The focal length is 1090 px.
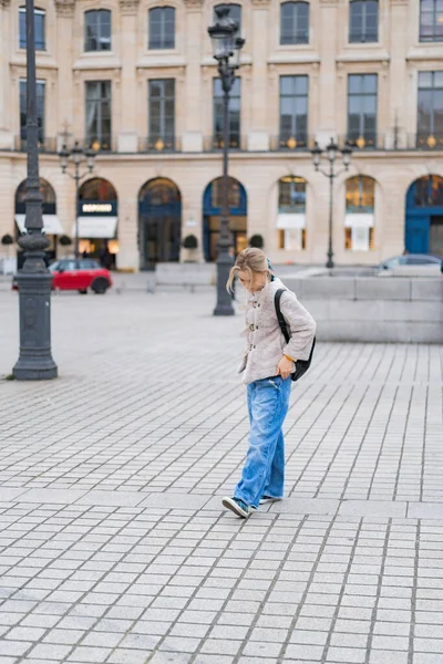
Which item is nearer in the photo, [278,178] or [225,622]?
[225,622]

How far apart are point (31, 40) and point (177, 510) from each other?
9051 millimetres

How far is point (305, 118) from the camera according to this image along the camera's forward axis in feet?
193

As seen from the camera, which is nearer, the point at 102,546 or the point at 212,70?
the point at 102,546

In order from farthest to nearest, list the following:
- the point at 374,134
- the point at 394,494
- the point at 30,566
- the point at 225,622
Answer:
the point at 374,134
the point at 394,494
the point at 30,566
the point at 225,622

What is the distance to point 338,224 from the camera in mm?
58375

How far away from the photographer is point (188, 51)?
59.7m

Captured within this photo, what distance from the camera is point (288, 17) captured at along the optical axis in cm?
5881

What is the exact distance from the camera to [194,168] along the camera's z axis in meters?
59.8

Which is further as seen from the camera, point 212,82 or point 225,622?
point 212,82

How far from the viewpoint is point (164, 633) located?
5109mm

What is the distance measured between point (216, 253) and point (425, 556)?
54.2 metres

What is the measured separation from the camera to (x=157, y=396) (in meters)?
13.1

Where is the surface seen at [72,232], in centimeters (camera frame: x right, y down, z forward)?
(-838, -558, 6144)

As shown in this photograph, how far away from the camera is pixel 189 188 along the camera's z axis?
60.1 meters

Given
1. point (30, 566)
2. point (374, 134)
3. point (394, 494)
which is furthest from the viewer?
point (374, 134)

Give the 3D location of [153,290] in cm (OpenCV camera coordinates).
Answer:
(-267, -163, 4288)

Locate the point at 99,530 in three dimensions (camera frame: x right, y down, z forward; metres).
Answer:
(-0.78, 1.26, 6.94)

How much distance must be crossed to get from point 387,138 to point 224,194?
31.3m

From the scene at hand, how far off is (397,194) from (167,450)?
49.6 meters

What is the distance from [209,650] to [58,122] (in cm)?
5863

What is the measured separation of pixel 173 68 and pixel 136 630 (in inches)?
2253

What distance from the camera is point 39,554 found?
6406 millimetres
